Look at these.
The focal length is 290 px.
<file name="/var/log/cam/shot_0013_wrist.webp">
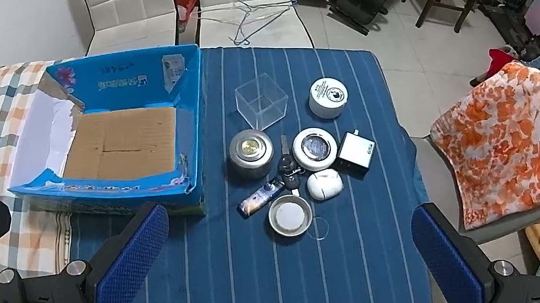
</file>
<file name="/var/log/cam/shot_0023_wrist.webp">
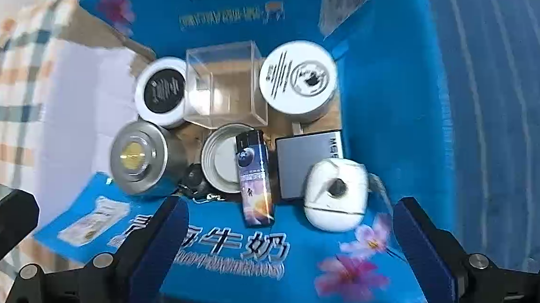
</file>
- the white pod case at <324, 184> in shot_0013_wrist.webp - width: 2 in
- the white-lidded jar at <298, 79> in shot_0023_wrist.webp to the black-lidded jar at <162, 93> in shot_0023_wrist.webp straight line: 6 in
